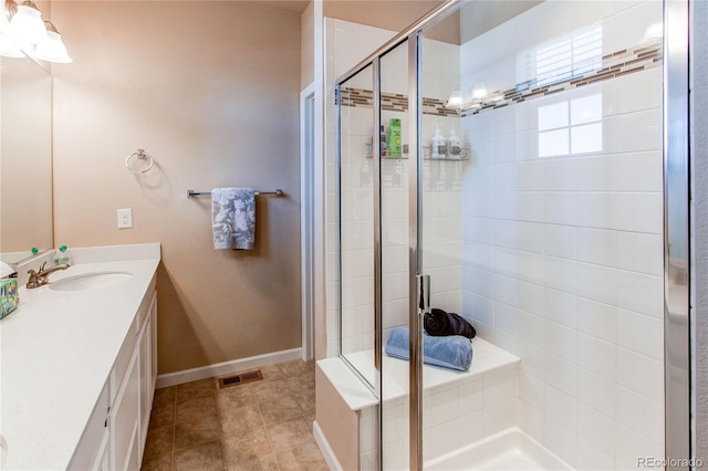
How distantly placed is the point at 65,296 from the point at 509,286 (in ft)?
6.92

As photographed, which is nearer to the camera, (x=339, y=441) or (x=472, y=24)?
(x=339, y=441)

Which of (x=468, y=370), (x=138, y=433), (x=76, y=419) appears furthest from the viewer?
(x=468, y=370)

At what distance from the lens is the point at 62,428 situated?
0.69 m

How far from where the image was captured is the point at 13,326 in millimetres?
1180

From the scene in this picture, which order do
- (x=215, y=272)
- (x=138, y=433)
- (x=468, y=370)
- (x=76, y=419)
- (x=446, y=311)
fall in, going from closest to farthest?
(x=76, y=419), (x=138, y=433), (x=468, y=370), (x=446, y=311), (x=215, y=272)

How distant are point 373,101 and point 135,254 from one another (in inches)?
69.9

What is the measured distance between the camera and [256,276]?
8.93 ft

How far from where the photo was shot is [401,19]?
195 cm

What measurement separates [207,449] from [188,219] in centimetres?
140

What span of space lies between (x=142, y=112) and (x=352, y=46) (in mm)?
1431

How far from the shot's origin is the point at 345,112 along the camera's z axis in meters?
1.84

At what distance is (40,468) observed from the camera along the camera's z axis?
1.93ft

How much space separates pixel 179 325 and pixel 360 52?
209 cm

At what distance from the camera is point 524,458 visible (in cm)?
187

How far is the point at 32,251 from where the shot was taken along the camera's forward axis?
1.87m

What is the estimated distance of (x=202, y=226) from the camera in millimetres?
2537

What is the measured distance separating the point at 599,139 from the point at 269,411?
7.36 feet

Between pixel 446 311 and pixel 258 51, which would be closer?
pixel 446 311

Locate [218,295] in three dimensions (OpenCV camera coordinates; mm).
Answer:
(-968, 431, 2619)

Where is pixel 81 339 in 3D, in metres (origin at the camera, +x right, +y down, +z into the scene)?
(-0.79, 0.30, 1.06)

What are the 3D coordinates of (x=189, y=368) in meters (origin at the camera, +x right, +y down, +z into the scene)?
(-1.15, 0.94, 2.57)
